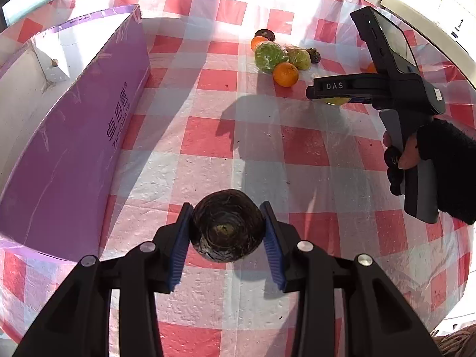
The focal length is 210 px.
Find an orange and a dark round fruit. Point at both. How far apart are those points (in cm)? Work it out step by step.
Orange: at (284, 73), depth ≈ 27.0 cm
Dark round fruit: at (227, 226), depth ≈ 10.3 cm
Offset across the image ≈ 17.8 cm
Depth offset = 27.0 - 10.3 = 16.7 cm
Total distance = √(offset across the image² + depth offset²) = √(17.8² + 16.7²) = 24.4 cm
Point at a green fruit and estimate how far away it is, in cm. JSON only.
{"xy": [270, 53], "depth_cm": 28.4}
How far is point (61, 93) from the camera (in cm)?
27.2
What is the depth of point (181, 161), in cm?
21.2
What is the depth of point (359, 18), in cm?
13.9
